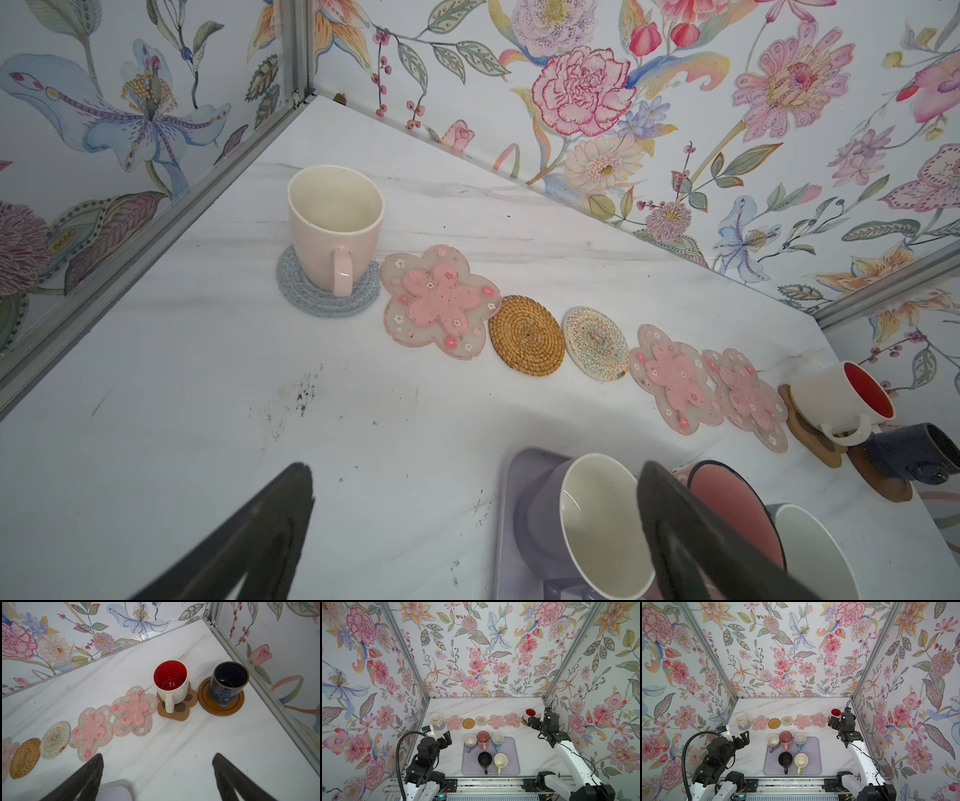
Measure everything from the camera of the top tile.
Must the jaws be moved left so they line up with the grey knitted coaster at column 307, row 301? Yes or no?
Yes.
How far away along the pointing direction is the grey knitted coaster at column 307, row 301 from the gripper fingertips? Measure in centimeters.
Around 24.6 centimeters.
